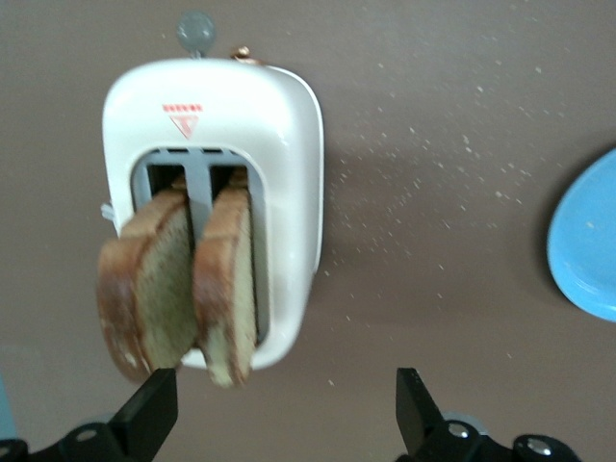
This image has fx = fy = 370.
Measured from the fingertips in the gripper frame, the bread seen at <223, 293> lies 3.3 cm left, 3.2 cm up and 2.2 cm forward.
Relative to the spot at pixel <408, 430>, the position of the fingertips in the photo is higher.
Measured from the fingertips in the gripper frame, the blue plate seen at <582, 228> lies 28.3 cm right, 5.0 cm up and 21.4 cm forward.
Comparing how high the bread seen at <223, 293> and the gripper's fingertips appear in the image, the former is higher.
